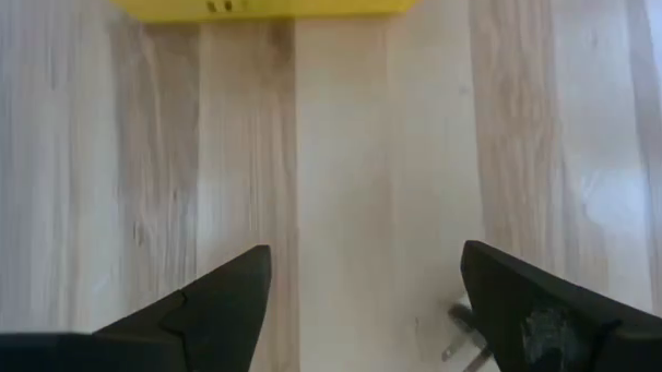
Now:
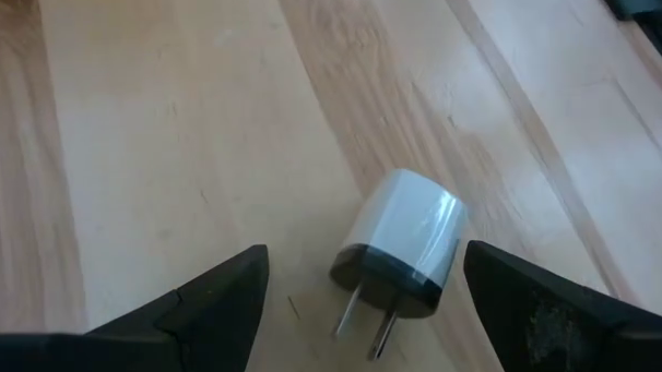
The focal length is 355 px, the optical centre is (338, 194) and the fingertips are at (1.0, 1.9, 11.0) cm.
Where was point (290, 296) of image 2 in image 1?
[417, 316]
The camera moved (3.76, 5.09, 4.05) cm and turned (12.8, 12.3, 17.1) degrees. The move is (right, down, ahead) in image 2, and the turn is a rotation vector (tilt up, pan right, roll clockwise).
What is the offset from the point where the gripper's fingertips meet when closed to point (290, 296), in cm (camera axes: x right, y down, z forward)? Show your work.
In image 1: (417, 316)
Lens distortion: small
With the camera's turn undone = (417, 316) rotated by (-12.8, -12.3, -17.1) degrees = (391, 386)
Disparity in x = 391 − 290 = 101 px
Pixels from centre = 391 − 338 = 53 px
Depth = (focal length × move right − pixels from centre × move ahead) / disparity = (355 × 3.76 − 53 × 4.05) / 101 = (1334.8 − 214.65) / 101 = 1120.15 / 101 = 11.1 cm
Right of the camera = (x − centre x) × depth / focal length = (290 − 338) × 11.1 / 355 = -1.5 cm
Down from the camera = (y − centre y) × depth / focal length = (296 − 194) × 11.1 / 355 = 3.2 cm
Offset = (right, down, depth) − fingertips = (-1.5, 3.2, 11.1) − (1.0, 1.9, 11.0) = (-2.5, 1.3, 0.1) cm
Would the fingertips close on that exact spot? maybe
